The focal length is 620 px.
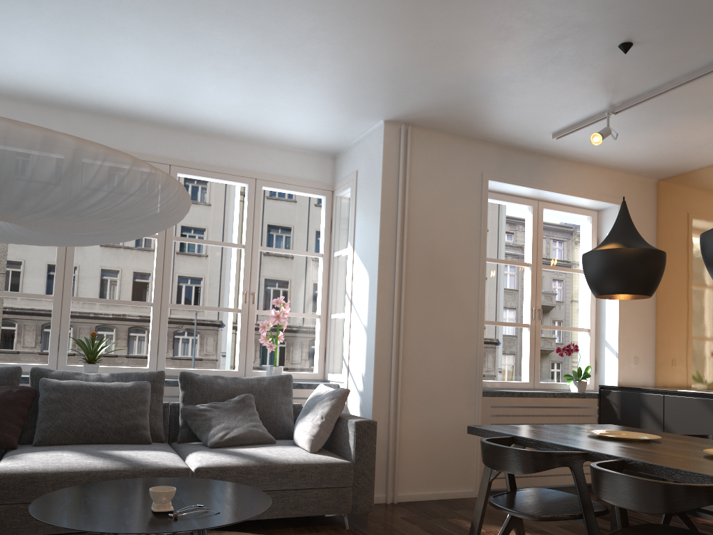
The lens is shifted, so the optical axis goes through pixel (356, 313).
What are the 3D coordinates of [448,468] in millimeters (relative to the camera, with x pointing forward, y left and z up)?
(4654, -692, -1168)

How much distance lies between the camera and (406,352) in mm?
4550

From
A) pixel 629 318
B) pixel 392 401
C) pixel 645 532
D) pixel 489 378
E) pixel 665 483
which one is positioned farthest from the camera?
pixel 489 378

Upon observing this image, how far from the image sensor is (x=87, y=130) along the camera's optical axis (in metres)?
4.60

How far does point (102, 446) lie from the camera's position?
11.9 feet

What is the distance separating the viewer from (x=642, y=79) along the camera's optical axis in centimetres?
374

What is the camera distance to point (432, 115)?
4.44 metres

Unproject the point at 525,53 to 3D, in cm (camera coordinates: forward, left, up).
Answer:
(348, -96, 147)

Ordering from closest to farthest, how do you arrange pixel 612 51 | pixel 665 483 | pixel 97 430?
pixel 665 483 < pixel 612 51 < pixel 97 430

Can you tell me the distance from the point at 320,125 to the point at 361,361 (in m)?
1.83

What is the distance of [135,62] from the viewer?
380 cm

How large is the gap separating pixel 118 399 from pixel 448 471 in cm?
242

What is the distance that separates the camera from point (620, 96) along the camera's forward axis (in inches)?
157

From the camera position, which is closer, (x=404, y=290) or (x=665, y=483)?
(x=665, y=483)

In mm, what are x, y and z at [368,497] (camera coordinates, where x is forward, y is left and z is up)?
(3745, -74, -1114)

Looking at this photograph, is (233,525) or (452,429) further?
(452,429)

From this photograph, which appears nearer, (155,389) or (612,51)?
(612,51)

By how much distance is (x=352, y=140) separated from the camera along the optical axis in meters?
5.01

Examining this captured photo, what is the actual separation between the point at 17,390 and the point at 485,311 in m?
50.2

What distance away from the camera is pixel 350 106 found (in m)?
4.33

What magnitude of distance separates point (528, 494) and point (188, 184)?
58218 mm

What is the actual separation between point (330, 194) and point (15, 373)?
9.29 feet

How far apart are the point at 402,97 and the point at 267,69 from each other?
92cm
